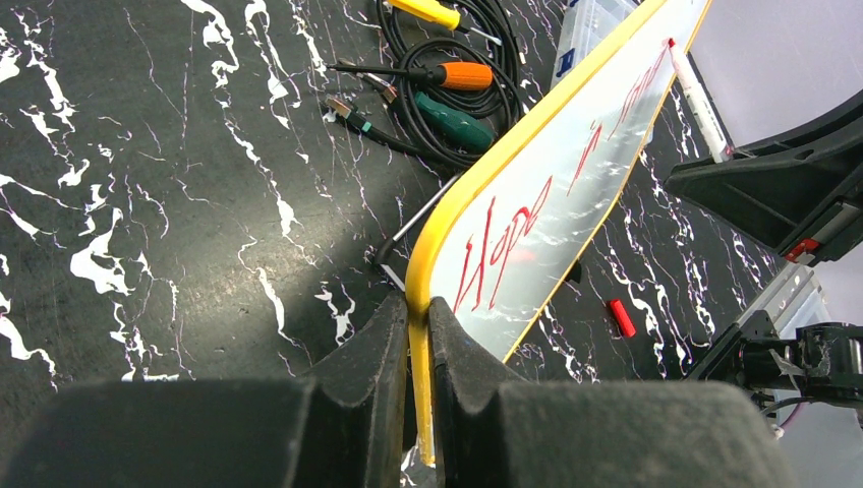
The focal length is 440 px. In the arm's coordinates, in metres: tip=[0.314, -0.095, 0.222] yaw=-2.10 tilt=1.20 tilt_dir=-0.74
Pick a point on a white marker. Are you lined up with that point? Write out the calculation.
White marker: at (714, 129)
Where the gripper would land if it went straight down: (286, 337)
Error right in the image ≈ 0.214 m
Error up in the image ≈ 0.127 m
Image right, in the arm's axes = (cos(yaw), sin(yaw)) = (cos(-2.10), sin(-2.10)) = (-0.505, -0.863)
Image up, in the arm's axes = (-sin(yaw), cos(yaw)) = (0.863, -0.505)
Move = error right × image right + error up × image up = 0.214 × (-0.505, -0.863) + 0.127 × (0.863, -0.505) = (0.002, -0.249) m
Target = tip + move = (0.314, -0.095) + (0.002, -0.249) = (0.316, -0.344) m
Length of the move = √(0.002² + (-0.249)²) = 0.249 m
Lined up (within 0.02 m)? 0.249 ≥ 0.02, so no
